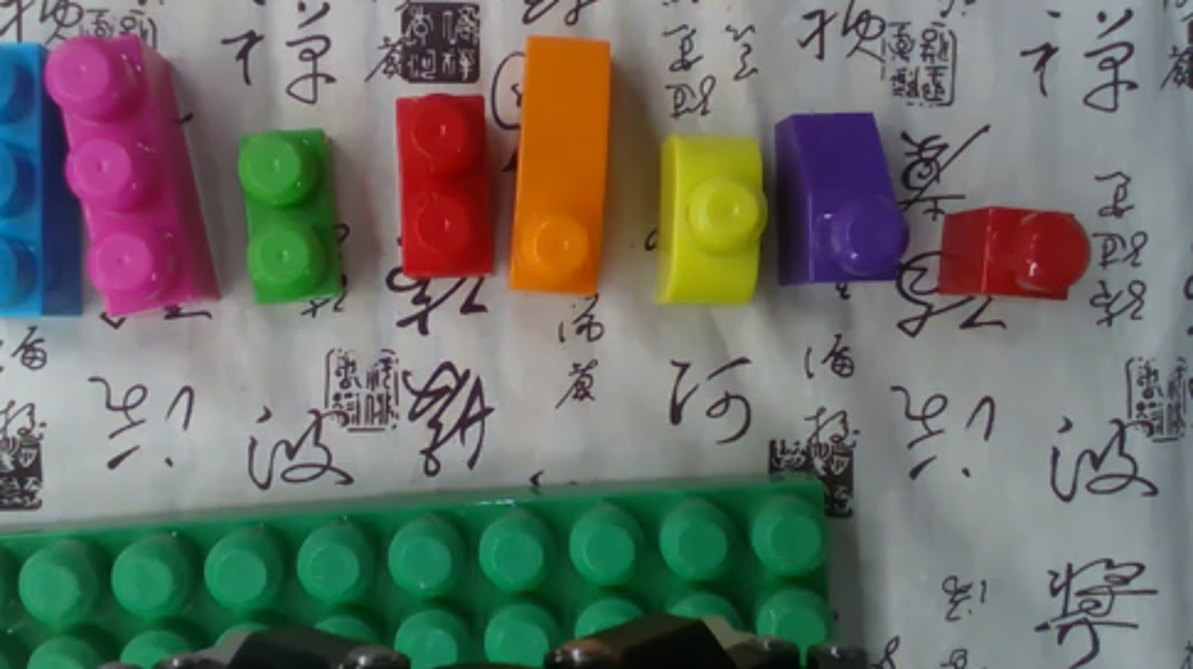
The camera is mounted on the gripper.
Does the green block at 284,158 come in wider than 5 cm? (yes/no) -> No
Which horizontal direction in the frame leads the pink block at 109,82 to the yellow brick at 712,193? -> Right
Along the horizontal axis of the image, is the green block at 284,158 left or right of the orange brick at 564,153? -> Left
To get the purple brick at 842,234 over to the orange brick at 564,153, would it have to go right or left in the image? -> Left
